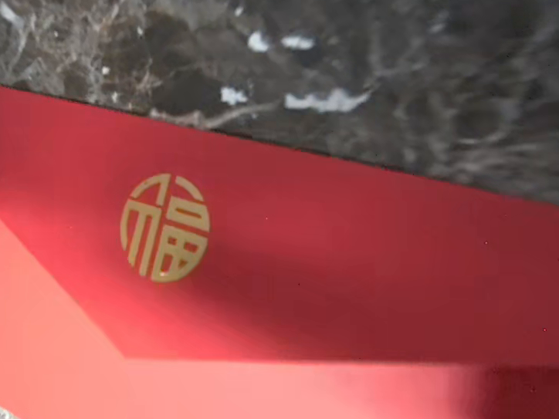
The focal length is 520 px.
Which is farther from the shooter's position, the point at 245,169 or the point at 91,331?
the point at 91,331

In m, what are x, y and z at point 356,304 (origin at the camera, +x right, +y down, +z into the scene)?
(0.016, 0.020, 0.124)

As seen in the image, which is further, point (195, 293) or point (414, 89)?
point (195, 293)

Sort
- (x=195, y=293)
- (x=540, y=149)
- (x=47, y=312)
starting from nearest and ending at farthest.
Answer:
(x=540, y=149), (x=195, y=293), (x=47, y=312)

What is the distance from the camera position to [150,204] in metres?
0.137

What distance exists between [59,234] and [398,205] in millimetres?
98

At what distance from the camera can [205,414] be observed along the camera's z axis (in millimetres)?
145

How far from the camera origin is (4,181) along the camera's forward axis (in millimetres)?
155

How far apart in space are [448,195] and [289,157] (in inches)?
1.33

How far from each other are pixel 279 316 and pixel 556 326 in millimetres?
55

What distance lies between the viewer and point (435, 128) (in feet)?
0.372

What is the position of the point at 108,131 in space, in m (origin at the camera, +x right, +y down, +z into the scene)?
(-0.048, -0.020, 0.138)

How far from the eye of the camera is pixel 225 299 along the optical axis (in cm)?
13.5

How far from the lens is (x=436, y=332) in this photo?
120 mm

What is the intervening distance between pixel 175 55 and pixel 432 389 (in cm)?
9.3

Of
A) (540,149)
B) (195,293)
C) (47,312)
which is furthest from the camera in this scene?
(47,312)

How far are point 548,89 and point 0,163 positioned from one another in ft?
0.480

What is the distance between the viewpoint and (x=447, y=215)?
0.378 feet

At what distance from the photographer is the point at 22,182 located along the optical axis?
152 mm

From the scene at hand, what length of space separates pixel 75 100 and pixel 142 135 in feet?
0.085

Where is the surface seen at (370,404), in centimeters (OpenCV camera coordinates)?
(1.9, 4.1, 12.8)

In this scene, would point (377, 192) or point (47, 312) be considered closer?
point (377, 192)

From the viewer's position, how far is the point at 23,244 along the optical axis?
0.516 feet
